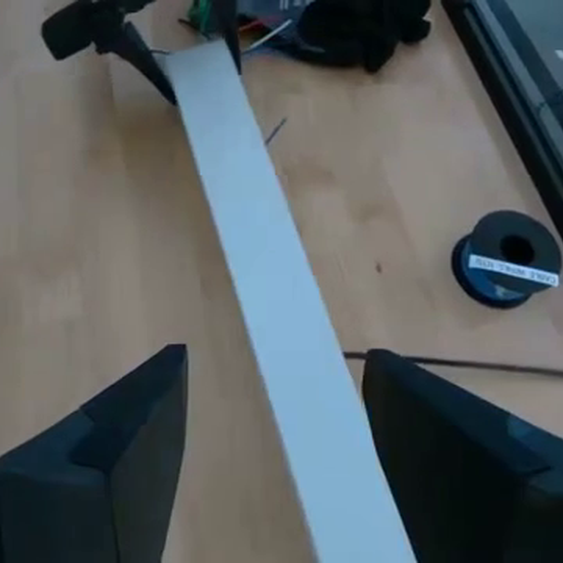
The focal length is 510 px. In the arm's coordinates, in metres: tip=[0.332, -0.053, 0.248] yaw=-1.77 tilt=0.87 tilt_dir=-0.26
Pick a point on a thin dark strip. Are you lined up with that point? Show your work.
Thin dark strip: pixel (476, 365)
Going straight down, the gripper lands at: (223, 502)
Offset right in the image ~ 0.192 m
Offset up in the image ~ 0.098 m
Image right, in the arm's axes = (cos(yaw), sin(yaw)) = (cos(-1.77), sin(-1.77)) = (-0.198, -0.980)
Image up, in the arm's axes = (-sin(yaw), cos(yaw)) = (0.980, -0.198)
Move = offset right * image right + offset up * image up = 0.192 * (-0.198, -0.980) + 0.098 * (0.980, -0.198) = (0.058, -0.208) m
New position = tip + move = (0.332, -0.053) + (0.058, -0.208) = (0.390, -0.261) m
Distance to move = sqrt(0.058**2 + (-0.208)**2) = 0.216 m
Lined up (within 0.02 m)? 0.216 >= 0.02, so no
